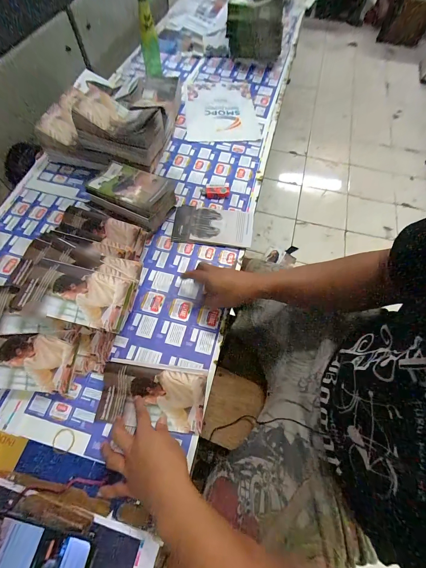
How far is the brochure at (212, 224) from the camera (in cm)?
58.5
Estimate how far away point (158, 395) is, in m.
0.407
